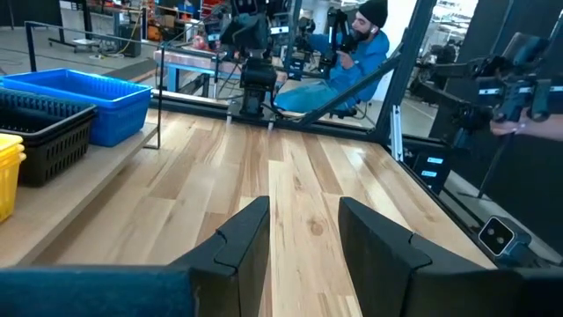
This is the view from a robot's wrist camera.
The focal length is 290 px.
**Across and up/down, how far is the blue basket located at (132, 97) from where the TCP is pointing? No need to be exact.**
0.23 metres left, 0.00 metres up.

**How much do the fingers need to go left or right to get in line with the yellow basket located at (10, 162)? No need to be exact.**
0.23 metres left.

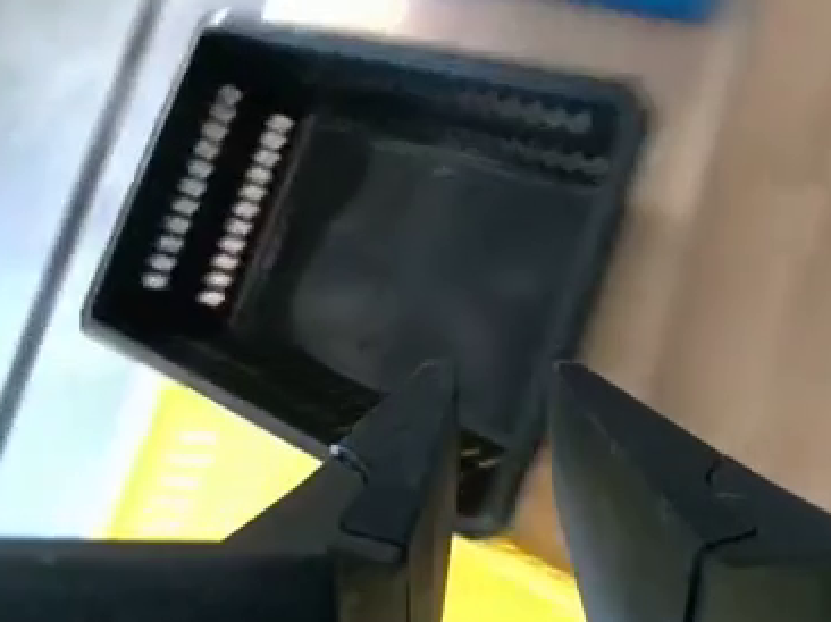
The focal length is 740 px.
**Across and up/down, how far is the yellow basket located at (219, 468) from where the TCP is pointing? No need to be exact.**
0.11 metres left, 0.13 metres down.

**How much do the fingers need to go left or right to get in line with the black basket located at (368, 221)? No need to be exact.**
0.04 metres left.

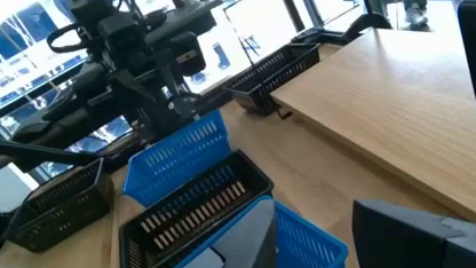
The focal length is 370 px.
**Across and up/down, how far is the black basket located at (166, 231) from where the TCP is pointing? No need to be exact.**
0.15 metres left, 0.18 metres down.

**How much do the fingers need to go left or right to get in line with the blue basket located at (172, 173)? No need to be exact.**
0.15 metres left.

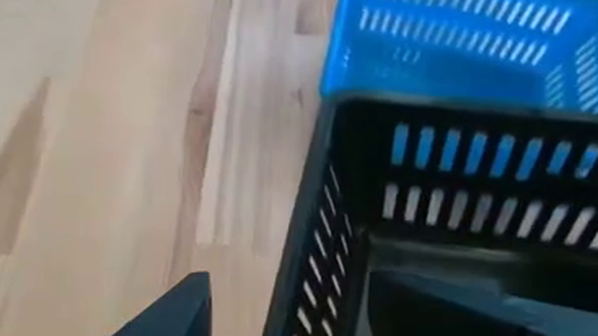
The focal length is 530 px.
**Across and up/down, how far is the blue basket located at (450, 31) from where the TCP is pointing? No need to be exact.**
0.12 metres right, 0.04 metres up.

